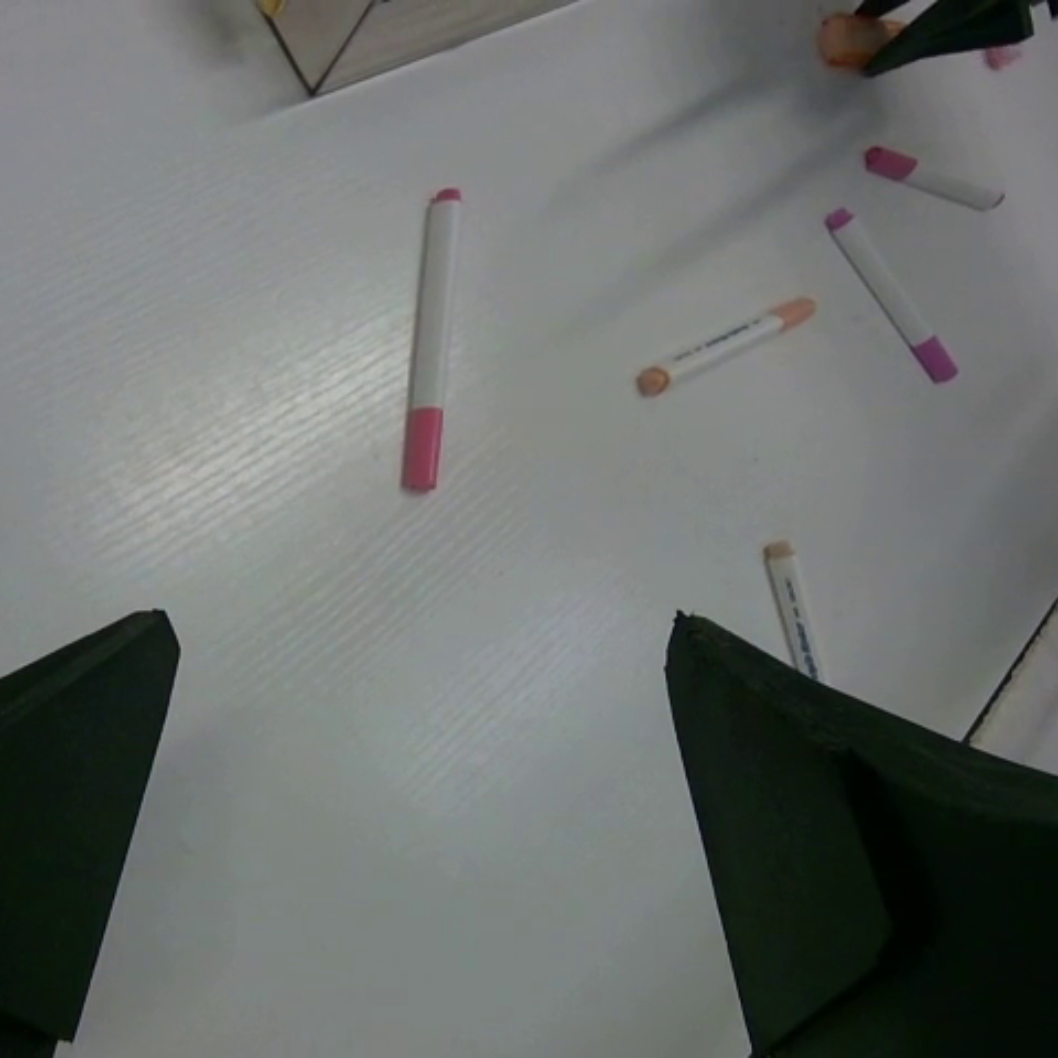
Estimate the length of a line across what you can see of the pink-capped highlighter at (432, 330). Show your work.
True size: about 12.4 cm
Opposite edges: (419, 491), (444, 190)
Size in pixels = sqrt((444 - 419)^2 + (491 - 190)^2) = 302 px
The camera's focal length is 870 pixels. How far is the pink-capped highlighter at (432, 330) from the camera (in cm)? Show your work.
Distance from the camera = focal length * true size / size in pixels = 870 * 12.4 / 302 = 35.7 cm
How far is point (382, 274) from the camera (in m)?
0.336
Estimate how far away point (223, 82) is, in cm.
31.3
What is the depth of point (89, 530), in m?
0.276
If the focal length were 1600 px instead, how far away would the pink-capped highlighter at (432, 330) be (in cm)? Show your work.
Distance from the camera = focal length * true size / size in pixels = 1600 * 12.4 / 302 = 65.7 cm
